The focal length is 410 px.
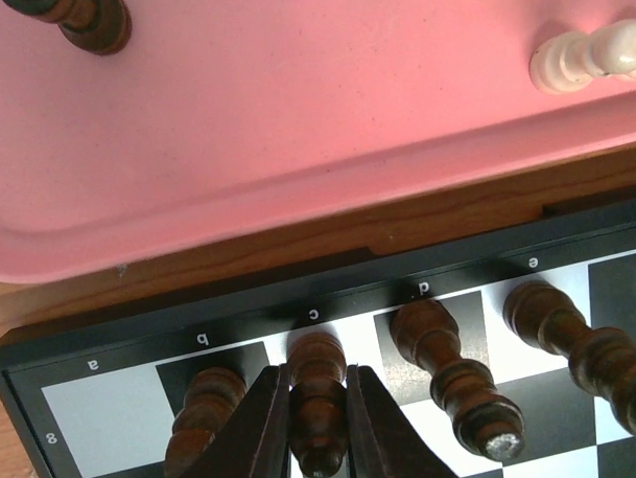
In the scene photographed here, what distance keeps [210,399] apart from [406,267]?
6.2cm

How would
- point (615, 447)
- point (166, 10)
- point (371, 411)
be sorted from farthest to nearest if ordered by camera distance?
point (615, 447) → point (166, 10) → point (371, 411)

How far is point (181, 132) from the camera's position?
11.3cm

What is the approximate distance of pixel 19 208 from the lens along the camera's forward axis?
0.377 ft

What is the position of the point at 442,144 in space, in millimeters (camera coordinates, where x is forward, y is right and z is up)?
(118, 36, 27)

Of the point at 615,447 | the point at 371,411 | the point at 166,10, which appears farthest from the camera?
the point at 615,447

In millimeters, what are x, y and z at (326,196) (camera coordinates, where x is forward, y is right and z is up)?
(111, 2, 12)

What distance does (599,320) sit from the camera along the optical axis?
0.12 m

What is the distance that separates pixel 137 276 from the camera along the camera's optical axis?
125 millimetres

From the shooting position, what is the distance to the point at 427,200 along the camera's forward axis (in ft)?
0.41

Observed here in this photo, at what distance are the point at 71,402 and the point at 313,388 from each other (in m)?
0.08

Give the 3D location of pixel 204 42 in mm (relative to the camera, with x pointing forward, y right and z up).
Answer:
(108, -30, 52)

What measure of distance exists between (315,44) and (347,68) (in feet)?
0.03

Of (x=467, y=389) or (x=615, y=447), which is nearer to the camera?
(x=467, y=389)

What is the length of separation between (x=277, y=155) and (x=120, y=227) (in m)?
0.05

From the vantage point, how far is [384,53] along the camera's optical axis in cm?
11.2

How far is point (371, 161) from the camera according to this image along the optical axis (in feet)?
0.39

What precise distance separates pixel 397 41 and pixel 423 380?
0.10m

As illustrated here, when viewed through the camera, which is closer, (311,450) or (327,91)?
(311,450)

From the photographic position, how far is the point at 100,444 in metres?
0.12

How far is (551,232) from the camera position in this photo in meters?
0.11

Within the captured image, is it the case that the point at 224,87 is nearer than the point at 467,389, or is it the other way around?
the point at 467,389

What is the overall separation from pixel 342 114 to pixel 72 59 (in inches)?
2.87
